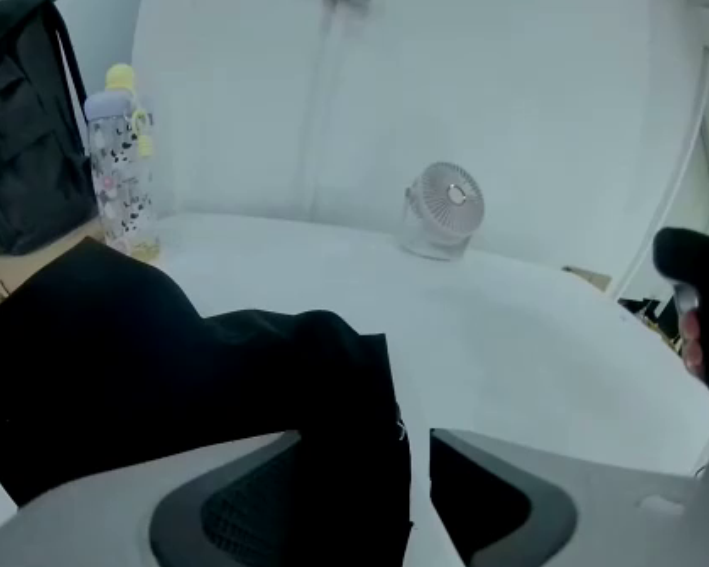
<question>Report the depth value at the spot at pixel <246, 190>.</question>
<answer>I'd say 50.9 cm.</answer>
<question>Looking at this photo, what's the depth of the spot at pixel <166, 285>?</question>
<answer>Close to 16.5 cm.</answer>
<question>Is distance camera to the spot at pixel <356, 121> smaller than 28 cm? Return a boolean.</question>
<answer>false</answer>
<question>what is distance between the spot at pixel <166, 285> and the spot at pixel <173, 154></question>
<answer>It's about 41.9 cm.</answer>
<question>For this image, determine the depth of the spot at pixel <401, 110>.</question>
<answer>Maybe 49.4 cm.</answer>
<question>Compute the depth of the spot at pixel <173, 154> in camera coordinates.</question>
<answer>The depth is 42.0 cm.</answer>
